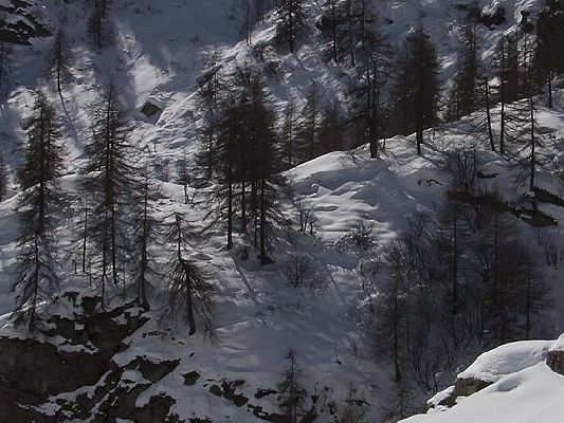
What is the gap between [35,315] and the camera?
53.6 meters

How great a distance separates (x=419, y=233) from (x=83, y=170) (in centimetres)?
1931

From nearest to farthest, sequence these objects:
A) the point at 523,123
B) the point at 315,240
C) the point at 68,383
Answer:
the point at 68,383 < the point at 315,240 < the point at 523,123

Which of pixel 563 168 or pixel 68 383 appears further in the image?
pixel 563 168

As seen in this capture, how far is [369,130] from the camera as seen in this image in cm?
7739

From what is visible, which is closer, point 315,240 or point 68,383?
point 68,383

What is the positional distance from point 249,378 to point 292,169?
82.7 ft

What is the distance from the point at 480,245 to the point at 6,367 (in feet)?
73.8

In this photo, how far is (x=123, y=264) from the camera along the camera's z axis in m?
58.4

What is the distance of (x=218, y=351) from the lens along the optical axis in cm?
5160

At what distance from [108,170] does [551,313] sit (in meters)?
22.1

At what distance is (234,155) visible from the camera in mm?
61490

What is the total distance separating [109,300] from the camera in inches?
2151

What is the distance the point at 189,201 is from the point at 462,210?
1504 centimetres

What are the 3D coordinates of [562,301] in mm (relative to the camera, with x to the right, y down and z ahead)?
(13337, 4318, 57068)

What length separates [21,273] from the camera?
56.2 meters

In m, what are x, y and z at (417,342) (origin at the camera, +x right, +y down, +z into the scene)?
(5.96, 5.74, 53.40)

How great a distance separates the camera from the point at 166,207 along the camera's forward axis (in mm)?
67945

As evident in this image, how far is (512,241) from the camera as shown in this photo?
59.7 m

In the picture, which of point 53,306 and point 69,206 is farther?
point 69,206

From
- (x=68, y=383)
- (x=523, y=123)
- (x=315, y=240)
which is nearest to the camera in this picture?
(x=68, y=383)

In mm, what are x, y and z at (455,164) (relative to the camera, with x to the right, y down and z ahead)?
(9899, -2690, 69046)

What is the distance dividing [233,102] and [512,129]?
675 inches
